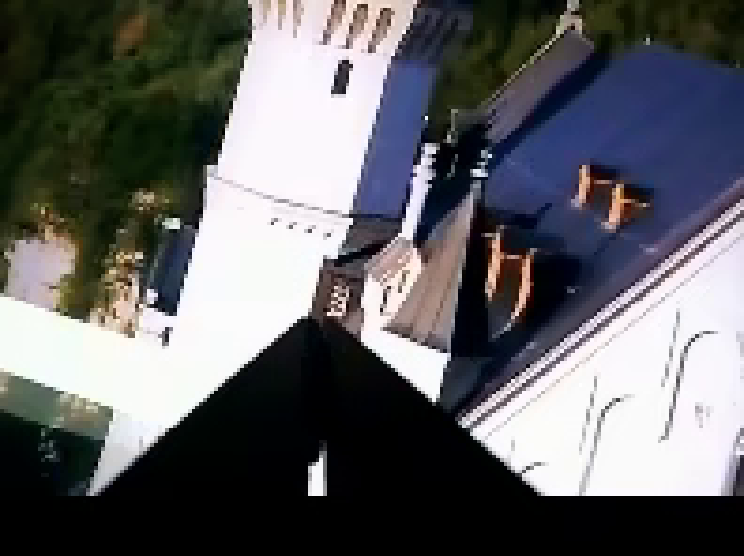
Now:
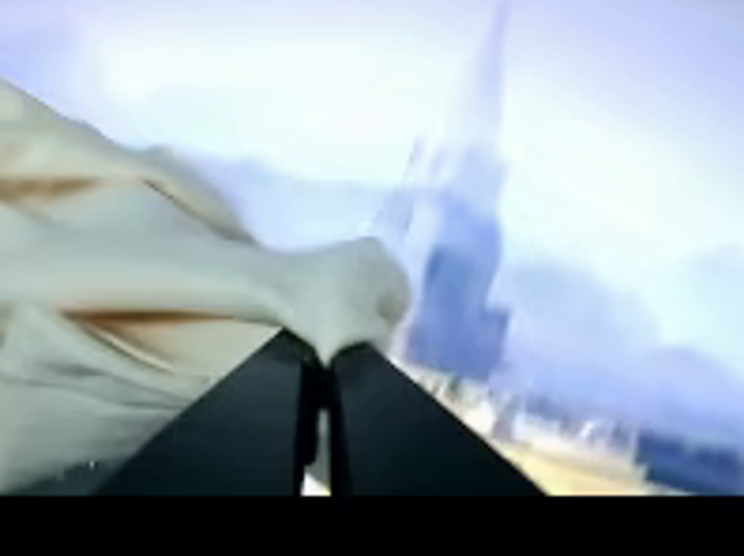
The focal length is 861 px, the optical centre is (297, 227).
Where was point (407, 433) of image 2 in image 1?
on the gripper
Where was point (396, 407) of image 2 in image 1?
on the gripper
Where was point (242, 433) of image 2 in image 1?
on the gripper
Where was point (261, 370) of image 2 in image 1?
on the gripper
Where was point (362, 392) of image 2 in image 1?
on the gripper
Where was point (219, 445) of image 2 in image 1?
on the gripper
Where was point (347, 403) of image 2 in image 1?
on the gripper
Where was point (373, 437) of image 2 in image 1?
on the gripper
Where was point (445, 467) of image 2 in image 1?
on the gripper
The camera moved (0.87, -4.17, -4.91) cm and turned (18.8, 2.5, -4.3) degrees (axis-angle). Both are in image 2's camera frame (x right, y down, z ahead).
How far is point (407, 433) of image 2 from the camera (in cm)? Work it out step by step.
Same point in image 1: it moves with the camera, so can't triangulate
Estimated depth ~ 11.4 cm
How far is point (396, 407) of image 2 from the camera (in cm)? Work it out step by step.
Same point in image 1: it moves with the camera, so can't triangulate
Estimated depth ~ 12.2 cm
